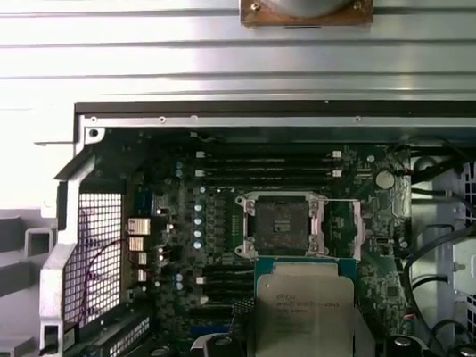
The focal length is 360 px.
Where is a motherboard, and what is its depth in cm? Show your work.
Pixel: (218, 205)
Edges: (129, 245), (406, 245)
Size in pixels = 406 - 129 = 277 px
Physical size ~ 29.6 cm
Depth = focal length * physical size / size in pixels = 360 * 29.6 / 277 = 38.5 cm
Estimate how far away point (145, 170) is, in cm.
39.4
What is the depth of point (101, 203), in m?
0.32
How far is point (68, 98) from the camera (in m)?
0.43
